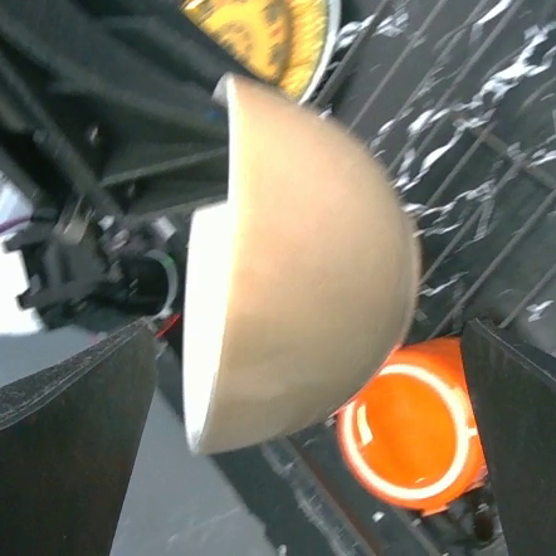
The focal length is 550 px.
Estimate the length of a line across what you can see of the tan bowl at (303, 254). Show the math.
Physical span ~ 9.0 cm
Opposite edges: (279, 436), (324, 119)
Apparent span = sqrt((324 - 279)**2 + (436 - 119)**2) = 320 px
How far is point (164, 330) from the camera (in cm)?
52.1
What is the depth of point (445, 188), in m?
0.40
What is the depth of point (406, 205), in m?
0.41
